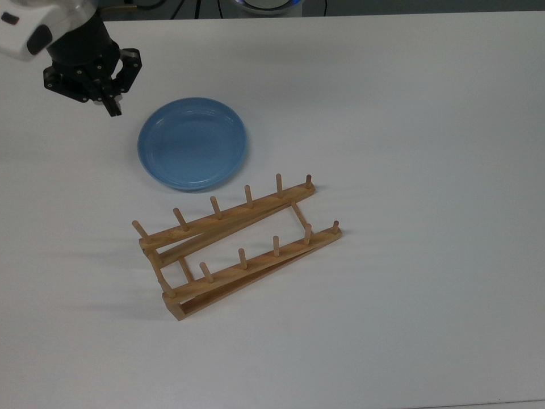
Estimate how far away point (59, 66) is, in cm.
63.3
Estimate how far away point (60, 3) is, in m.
0.531
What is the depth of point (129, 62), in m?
0.669
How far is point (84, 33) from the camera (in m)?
0.581
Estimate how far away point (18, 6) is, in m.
0.527
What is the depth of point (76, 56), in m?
0.598
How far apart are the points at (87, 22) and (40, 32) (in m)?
0.068
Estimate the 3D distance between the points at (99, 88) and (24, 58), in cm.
17.2
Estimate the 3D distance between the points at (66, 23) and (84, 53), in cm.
5.5
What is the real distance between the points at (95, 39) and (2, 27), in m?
0.099
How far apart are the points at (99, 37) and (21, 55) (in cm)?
10.1
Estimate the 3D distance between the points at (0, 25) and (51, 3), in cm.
5.8
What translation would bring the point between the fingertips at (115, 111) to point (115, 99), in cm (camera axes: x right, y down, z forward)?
1.1, -1.2, -2.9
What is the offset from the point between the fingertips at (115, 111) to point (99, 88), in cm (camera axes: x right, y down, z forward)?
-0.6, -2.3, -4.1
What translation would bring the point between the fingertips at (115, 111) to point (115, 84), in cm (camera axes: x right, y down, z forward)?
1.7, -2.8, -4.5
